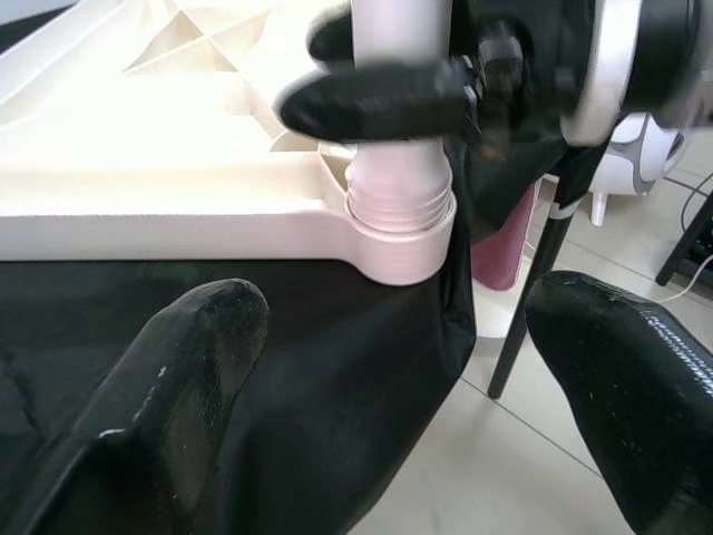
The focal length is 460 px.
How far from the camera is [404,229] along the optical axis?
0.609 ft

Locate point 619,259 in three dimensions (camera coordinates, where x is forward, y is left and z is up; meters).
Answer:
(1.018, -0.575, 0.014)

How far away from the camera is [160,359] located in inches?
2.47

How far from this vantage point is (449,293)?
21.8 centimetres

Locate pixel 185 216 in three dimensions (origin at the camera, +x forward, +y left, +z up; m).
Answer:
(0.199, 0.078, 0.021)

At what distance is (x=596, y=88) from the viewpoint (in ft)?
0.386

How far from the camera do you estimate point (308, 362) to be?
0.561 ft

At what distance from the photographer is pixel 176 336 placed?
0.221 feet

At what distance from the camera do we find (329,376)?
0.556 feet

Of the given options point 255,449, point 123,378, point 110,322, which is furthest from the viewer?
point 110,322

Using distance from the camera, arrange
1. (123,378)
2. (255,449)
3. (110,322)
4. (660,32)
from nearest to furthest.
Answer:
(123,378) < (660,32) < (255,449) < (110,322)

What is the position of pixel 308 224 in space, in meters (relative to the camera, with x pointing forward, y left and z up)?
(0.200, 0.024, 0.018)

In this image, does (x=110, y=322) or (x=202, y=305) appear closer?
(x=202, y=305)

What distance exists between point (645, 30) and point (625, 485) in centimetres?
10.6

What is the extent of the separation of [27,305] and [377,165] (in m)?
0.166

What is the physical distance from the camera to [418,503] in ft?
2.435

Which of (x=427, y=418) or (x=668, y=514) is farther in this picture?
(x=427, y=418)

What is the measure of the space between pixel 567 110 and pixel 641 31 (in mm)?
23

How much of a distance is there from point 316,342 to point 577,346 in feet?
0.370

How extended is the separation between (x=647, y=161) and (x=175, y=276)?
1.056m

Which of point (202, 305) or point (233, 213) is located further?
point (233, 213)

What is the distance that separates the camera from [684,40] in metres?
0.113

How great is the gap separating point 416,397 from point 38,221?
189 mm
